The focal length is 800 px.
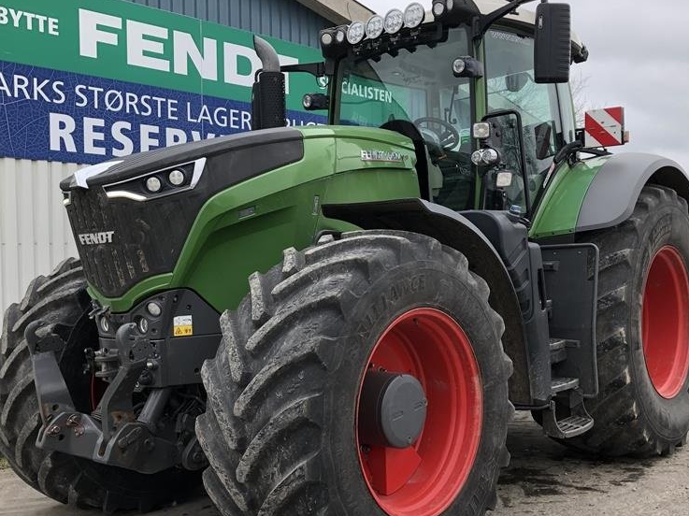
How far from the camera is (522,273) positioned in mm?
4154

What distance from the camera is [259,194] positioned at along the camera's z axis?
11.5 feet

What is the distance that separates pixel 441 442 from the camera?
358cm

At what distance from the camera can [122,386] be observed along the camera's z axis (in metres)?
3.39

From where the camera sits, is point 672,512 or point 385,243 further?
point 672,512

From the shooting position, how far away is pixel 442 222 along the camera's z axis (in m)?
3.75

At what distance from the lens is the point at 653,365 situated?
573cm

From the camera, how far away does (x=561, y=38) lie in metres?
4.07

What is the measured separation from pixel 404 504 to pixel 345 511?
0.55 metres

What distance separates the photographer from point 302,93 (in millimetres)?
8352

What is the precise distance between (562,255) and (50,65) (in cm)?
416

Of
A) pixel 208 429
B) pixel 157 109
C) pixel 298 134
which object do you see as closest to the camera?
pixel 208 429

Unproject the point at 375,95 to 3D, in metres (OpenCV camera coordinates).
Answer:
(0.19, -0.97, 4.86)

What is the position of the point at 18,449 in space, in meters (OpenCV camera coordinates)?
(-1.63, 0.96, 4.01)

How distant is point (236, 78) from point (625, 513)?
5.37 meters

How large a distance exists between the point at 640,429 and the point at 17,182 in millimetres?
4785

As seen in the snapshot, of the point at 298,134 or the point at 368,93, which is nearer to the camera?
the point at 298,134

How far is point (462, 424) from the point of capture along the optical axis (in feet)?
11.6

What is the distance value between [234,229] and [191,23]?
14.5 ft

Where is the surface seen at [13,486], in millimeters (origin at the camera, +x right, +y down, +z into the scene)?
(-2191, 1514, 5303)

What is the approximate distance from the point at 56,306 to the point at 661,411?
12.1ft

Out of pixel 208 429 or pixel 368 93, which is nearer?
pixel 208 429

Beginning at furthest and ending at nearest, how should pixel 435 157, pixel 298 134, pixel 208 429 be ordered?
pixel 435 157, pixel 298 134, pixel 208 429
